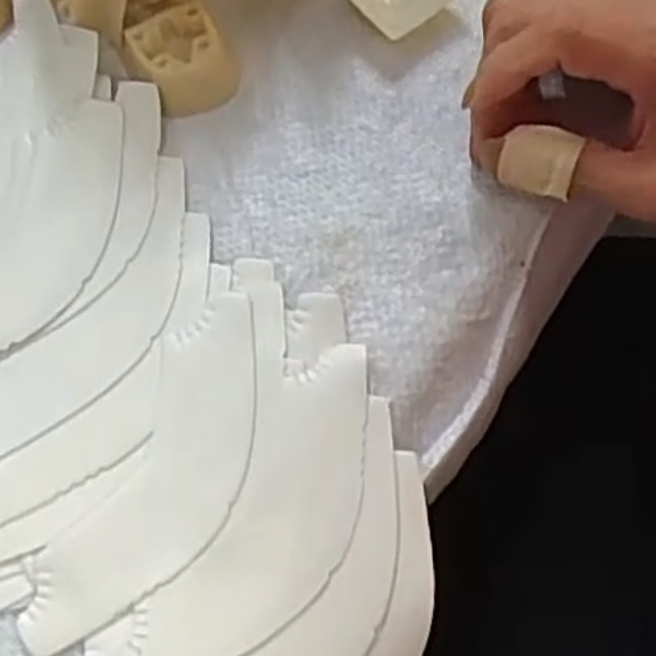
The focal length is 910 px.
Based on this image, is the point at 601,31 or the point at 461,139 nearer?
the point at 601,31

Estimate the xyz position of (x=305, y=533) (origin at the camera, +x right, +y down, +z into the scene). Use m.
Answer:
(-0.007, 0.061, 0.280)

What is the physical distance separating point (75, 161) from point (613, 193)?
18.1 cm

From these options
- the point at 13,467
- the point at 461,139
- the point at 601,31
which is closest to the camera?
the point at 601,31

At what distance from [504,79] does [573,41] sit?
0.025 m

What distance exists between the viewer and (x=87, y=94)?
32.2 cm

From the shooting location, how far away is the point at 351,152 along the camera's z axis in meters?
0.321

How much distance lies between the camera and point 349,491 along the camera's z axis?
0.284 metres

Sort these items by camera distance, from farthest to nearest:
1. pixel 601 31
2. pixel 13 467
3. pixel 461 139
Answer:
pixel 461 139, pixel 13 467, pixel 601 31

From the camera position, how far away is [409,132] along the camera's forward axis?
32.2cm

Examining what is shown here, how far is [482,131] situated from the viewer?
29.6cm

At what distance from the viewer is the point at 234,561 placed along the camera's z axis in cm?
27.8

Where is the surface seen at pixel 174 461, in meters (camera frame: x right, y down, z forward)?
(-0.047, 0.040, 0.288)

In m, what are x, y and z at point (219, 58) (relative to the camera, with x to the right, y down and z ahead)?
(-0.039, -0.098, 0.322)

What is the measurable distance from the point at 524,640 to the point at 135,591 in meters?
0.223

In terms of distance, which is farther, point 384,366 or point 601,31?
point 384,366

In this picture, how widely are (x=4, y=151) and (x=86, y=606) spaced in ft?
0.514

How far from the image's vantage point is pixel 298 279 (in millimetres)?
308

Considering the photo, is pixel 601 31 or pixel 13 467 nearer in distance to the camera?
pixel 601 31

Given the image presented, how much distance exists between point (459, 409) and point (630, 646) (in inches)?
7.46

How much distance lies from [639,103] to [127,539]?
204 millimetres

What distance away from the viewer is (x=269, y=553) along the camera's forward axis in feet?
0.914

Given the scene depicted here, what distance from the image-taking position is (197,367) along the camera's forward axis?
0.967 feet
